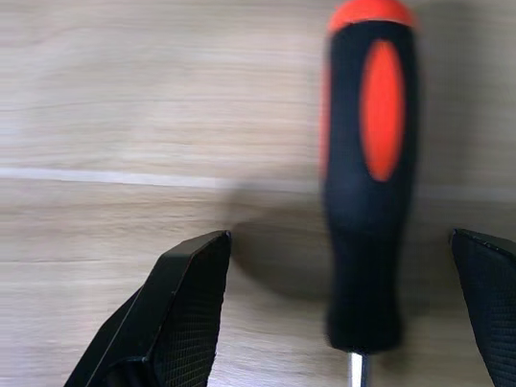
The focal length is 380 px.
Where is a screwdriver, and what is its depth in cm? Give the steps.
Location: (369, 102)
Edge pixels: (325, 213), (405, 217)
Span in pixels = sqrt((405 - 325)^2 + (217 - 213)^2) = 80 px
Physical span ≈ 1.9 cm
Depth = focal length * physical span / span in pixels = 380 * 1.9 / 80 = 9.0 cm
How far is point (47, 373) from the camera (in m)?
0.107
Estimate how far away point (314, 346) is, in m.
0.102
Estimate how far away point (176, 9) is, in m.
0.109
